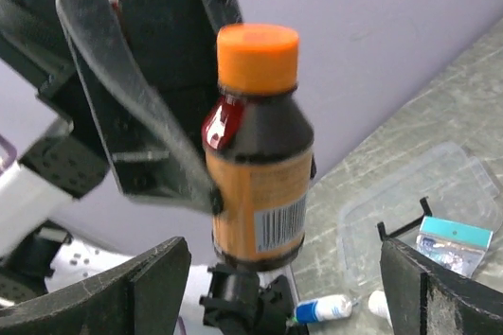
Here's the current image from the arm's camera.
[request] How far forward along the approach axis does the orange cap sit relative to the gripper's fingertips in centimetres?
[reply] 3.1 cm
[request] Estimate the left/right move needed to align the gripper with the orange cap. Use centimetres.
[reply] left by 1.1 cm
